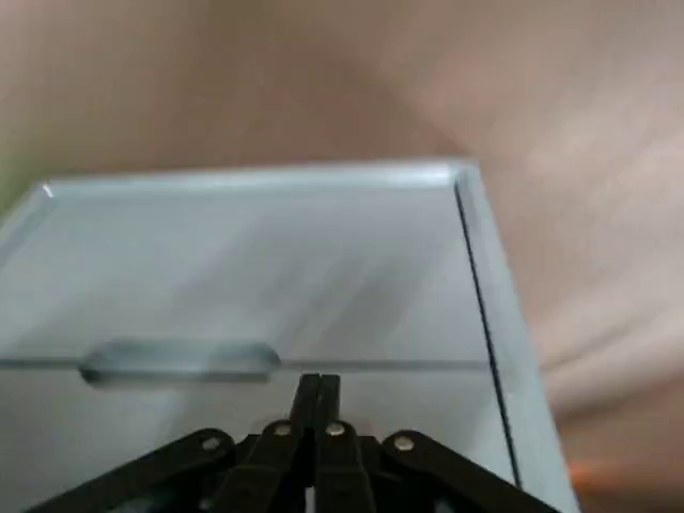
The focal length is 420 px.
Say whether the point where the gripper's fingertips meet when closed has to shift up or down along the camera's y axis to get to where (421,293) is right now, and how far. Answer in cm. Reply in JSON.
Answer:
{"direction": "up", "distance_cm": 3.3}

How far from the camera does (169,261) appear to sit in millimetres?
279

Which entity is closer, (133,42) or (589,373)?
(133,42)

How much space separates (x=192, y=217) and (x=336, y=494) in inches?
10.71

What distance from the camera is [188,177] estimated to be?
0.324 metres

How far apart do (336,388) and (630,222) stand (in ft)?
0.991

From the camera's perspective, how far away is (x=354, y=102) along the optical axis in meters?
0.271

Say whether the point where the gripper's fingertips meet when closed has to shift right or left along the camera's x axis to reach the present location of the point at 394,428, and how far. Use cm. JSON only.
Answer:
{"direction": "right", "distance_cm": 3.0}

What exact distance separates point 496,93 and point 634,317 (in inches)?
11.62

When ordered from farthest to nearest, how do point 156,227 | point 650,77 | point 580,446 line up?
point 580,446
point 156,227
point 650,77

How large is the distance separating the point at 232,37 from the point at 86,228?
0.183 metres

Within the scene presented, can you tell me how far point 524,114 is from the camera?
267 mm

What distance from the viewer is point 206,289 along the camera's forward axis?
25.7cm

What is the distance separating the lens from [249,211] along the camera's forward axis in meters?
0.311

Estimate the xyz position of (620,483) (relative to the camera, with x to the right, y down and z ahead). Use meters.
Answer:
(0.521, 0.417, 0.774)

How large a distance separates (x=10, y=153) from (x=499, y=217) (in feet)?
1.284

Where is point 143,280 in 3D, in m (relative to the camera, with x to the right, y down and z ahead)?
(-0.130, 0.012, 0.269)

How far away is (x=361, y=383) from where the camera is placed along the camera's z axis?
199 mm

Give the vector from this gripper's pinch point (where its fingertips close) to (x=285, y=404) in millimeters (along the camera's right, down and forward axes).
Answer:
(-19, 16, 38)

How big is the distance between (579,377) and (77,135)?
1.899 ft

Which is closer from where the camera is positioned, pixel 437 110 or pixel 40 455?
pixel 40 455

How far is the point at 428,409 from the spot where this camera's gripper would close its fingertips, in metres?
0.057

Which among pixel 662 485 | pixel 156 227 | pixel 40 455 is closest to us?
pixel 40 455

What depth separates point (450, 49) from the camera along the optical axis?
0.242 meters

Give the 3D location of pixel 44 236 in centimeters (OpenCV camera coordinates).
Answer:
(-22.8, -2.0, 31.3)

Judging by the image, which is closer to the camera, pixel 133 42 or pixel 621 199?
pixel 133 42

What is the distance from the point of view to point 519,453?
16.6 centimetres
